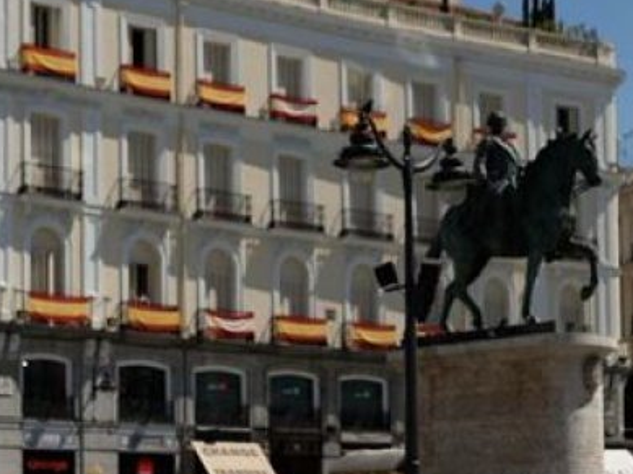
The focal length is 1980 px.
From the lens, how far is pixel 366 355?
58.5 meters

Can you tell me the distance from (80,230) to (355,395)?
10.1m

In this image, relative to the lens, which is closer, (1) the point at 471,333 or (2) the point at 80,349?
(1) the point at 471,333

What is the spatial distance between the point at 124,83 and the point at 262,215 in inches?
227

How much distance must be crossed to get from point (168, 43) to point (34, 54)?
4847mm

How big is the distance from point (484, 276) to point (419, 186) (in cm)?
347

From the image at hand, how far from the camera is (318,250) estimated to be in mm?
58635

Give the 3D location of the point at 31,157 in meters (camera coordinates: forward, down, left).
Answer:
(53.02, -2.09, 7.49)

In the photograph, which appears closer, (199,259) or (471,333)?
(471,333)

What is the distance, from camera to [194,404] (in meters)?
54.7

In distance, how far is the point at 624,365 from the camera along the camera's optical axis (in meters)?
65.5

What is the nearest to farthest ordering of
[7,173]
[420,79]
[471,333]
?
[471,333], [7,173], [420,79]

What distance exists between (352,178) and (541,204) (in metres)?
32.0

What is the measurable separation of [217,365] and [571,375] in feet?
96.9

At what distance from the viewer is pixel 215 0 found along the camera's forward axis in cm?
5739

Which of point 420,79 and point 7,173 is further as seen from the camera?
point 420,79

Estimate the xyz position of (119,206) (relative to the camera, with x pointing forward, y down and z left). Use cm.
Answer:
(5433, -83, 533)

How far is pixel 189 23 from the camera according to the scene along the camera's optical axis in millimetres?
56869

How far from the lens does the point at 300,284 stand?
58365 millimetres

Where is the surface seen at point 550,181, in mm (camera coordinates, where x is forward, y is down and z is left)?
(27567, -775, -3262)

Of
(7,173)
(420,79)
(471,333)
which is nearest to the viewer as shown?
(471,333)

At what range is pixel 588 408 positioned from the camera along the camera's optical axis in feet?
87.8

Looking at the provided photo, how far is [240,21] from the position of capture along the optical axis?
58.1m
